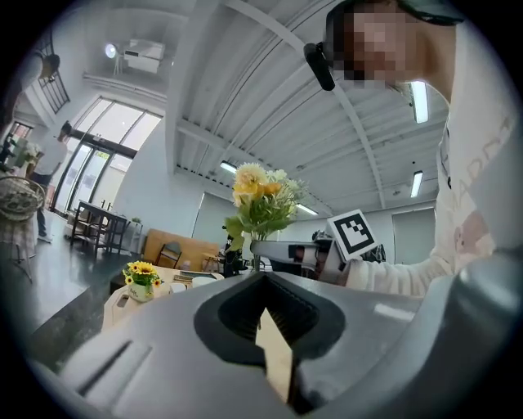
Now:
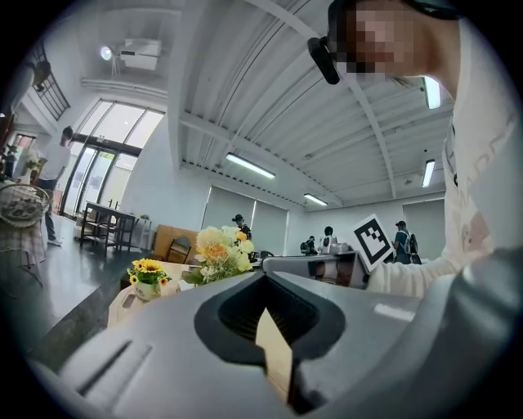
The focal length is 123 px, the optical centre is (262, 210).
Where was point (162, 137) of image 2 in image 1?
[158, 140]
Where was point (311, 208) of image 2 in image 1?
[302, 217]
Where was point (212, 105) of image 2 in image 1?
[209, 114]
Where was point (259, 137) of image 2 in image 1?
[253, 147]
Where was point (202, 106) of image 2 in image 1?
[199, 114]
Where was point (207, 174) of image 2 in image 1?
[201, 181]
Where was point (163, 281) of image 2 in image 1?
[156, 283]
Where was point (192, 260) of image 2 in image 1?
[182, 266]
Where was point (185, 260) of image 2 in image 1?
[175, 265]
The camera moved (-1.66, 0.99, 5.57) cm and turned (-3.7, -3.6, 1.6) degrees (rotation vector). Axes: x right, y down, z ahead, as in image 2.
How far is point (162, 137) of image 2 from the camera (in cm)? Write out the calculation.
Match in image 1: (158, 140)
Lens distortion: too large to triangulate
Depth by eye: about 287.6 cm
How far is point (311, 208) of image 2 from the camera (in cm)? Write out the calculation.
Match in image 1: (302, 217)
Lens distortion: small
Corrected for the turn = (302, 217) rotated by (3.7, 3.6, -1.6) degrees = (311, 208)
Shift in x = 311 - 311 = 0 px, too small to triangulate
Depth by eye: about 552.2 cm
